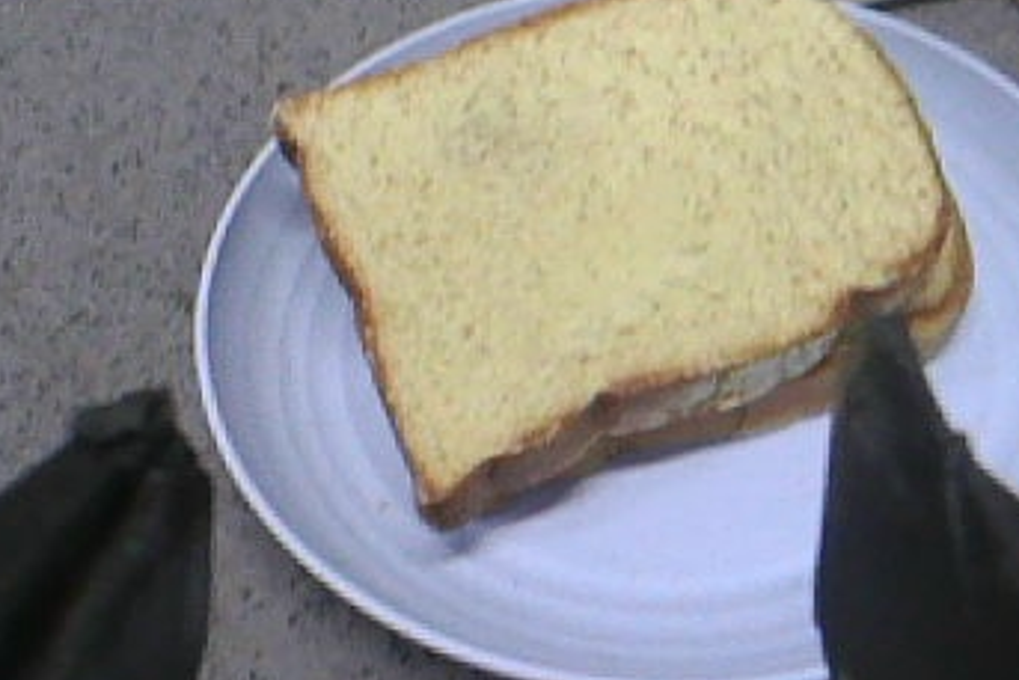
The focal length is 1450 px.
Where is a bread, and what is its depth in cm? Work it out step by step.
Pixel: (610, 224)
Edges: (359, 317), (926, 129)
Size in the image = sqrt((926 - 359)**2 + (317 - 129)**2) = 597 px
True size ~ 13.7 cm
Distance from the camera = focal length * true size / size in the image = 1450 * 13.7 / 597 = 33.3 cm
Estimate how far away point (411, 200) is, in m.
0.339
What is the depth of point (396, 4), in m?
0.480
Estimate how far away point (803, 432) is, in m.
0.344
